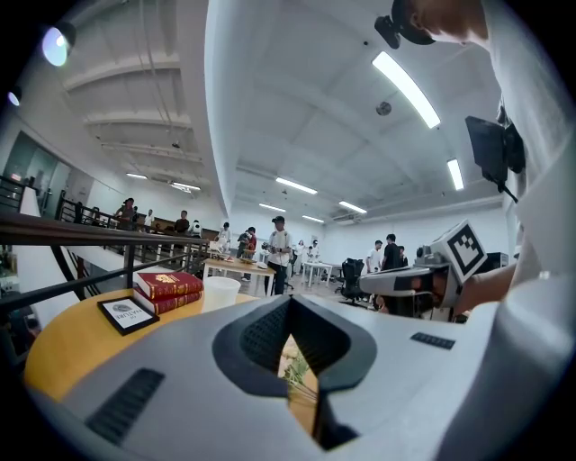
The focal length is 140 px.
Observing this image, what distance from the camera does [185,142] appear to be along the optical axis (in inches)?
103.47

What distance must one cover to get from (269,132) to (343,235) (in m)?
4.899

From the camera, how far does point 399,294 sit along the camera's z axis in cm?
13.6

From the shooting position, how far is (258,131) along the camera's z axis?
2549 mm

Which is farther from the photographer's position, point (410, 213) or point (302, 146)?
point (410, 213)

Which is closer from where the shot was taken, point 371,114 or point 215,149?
point 215,149

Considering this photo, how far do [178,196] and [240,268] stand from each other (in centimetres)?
482.8

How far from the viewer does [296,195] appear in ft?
16.838

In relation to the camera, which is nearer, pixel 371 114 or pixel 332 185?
pixel 371 114

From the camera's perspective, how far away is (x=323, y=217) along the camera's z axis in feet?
18.741

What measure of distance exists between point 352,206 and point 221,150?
3.599m

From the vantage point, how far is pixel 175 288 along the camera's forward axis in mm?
396

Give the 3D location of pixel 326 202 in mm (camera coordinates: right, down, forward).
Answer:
(1552, -1172, 5330)

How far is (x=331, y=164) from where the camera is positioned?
10.858 ft

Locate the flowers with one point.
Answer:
[295,370]

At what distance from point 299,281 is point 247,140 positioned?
4295 mm

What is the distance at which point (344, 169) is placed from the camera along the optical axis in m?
3.437

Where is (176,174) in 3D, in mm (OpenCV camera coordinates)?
(-4135, -2119, 4014)
